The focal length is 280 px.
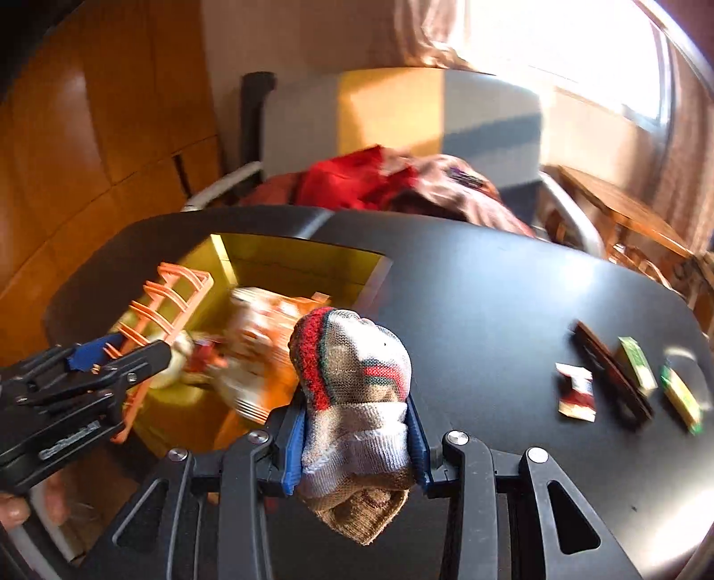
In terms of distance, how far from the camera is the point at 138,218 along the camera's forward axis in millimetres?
916

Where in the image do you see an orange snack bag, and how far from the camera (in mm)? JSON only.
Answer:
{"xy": [263, 330], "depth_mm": 184}

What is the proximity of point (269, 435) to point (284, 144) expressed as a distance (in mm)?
1178

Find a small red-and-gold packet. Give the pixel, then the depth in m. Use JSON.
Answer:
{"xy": [578, 393], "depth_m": 0.190}

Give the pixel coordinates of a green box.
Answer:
(636, 362)

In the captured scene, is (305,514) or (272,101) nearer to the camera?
(305,514)

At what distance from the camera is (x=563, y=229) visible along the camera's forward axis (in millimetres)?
952

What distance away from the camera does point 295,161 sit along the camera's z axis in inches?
38.82

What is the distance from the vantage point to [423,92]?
70.2 centimetres

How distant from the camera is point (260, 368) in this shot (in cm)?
18.7

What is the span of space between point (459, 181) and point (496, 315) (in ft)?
1.639

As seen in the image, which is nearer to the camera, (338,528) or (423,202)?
(338,528)

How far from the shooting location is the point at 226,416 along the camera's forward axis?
0.222m

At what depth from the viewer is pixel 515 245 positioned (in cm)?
39.7

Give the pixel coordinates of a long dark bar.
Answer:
(612, 370)

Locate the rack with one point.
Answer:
(165, 304)

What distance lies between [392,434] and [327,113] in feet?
3.630

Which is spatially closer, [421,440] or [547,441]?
[421,440]

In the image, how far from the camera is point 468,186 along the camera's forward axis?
63.4 cm

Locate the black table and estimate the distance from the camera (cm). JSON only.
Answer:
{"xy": [513, 312], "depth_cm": 29.3}

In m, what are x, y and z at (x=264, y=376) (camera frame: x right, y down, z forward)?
(-0.066, 0.047, 0.189)

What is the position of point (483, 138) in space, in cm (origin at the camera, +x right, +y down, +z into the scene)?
(43.1, -58.9, 72.1)

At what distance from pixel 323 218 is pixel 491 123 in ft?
2.369
